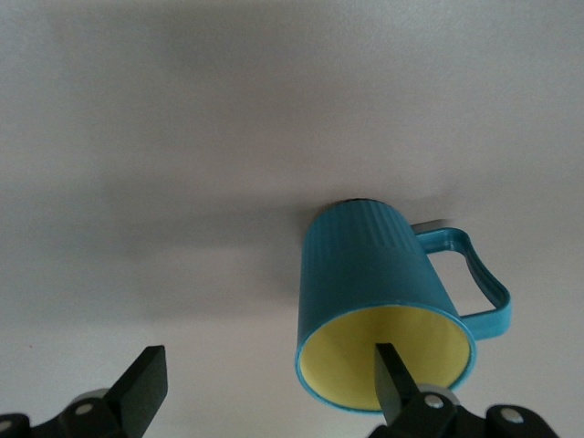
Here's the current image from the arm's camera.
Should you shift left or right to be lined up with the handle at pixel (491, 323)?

Right

